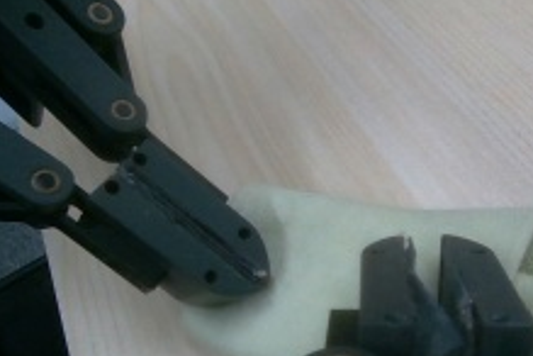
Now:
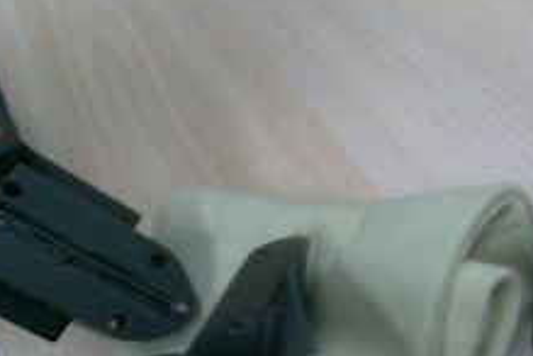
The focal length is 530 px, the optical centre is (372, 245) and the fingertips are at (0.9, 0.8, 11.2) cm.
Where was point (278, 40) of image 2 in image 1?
[338, 73]
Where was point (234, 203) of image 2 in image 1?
[304, 198]
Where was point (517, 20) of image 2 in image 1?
out of view
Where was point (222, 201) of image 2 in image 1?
[292, 195]
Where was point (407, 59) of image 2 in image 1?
[450, 100]
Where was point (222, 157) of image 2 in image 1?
[281, 165]
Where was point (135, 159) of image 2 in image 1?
[201, 158]
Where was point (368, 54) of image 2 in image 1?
[416, 93]
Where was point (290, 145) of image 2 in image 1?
[343, 160]
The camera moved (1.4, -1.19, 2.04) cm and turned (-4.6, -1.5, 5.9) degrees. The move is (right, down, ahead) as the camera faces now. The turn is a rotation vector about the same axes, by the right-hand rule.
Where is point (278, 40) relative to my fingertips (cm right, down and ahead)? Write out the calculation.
In image 1: (338, 73)
Lens distortion: small
Without the rotation = (338, 73) rotated by (4.6, 1.5, -5.9) degrees = (331, 29)
Shift in x = 331 - 278 = 53 px
Pixels from centre = 331 - 372 = -41 px
Depth = (focal length * move right - pixels from centre * move ahead) / shift = (530 * 1.4 - (-41) * 2.04) / 53 = (742 - (-83.64)) / 53 = 825.64 / 53 = 15.6 cm
Right of the camera = (x - centre x) * depth / focal length = (278 - 372) * 15.6 / 530 = -2.8 cm
Down from the camera = (y - centre y) * depth / focal length = (40 - 245) * 15.6 / 530 = -6.0 cm
Offset = (right, down, depth) - fingertips = (-2.8, -6.0, 15.6) - (0.9, 0.8, 11.2) = (-3.7, -6.8, 4.4) cm
Between the fingers? no
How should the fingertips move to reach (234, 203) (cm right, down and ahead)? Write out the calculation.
In image 1: (304, 198)
Lens distortion: small
Without the rotation = (304, 198) rotated by (4.6, 1.5, -5.9) degrees = (311, 162)
Shift in x = 311 - 234 = 77 px
Pixels from centre = 311 - 372 = -61 px
Depth = (focal length * move right - pixels from centre * move ahead) / shift = (530 * 1.4 - (-61) * 2.04) / 77 = (742 - (-124.44)) / 77 = 866.44 / 77 = 11.3 cm
Right of the camera = (x - centre x) * depth / focal length = (234 - 372) * 11.3 / 530 = -2.9 cm
Down from the camera = (y - centre y) * depth / focal length = (203 - 245) * 11.3 / 530 = -0.9 cm
Offset = (right, down, depth) - fingertips = (-2.9, -0.9, 11.3) - (0.9, 0.8, 11.2) = (-3.8, -1.7, 0.1) cm
Between the fingers? maybe
